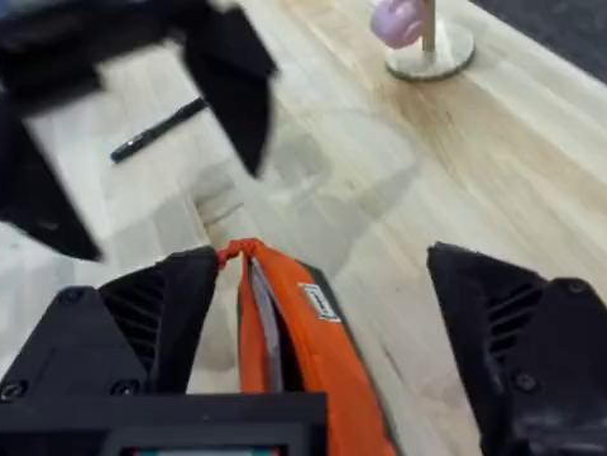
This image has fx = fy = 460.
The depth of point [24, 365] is 12 centimetres.
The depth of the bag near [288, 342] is 27 centimetres.
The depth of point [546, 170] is 40 centimetres.
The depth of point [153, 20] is 25 centimetres.
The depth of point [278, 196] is 46 centimetres.
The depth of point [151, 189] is 52 centimetres.
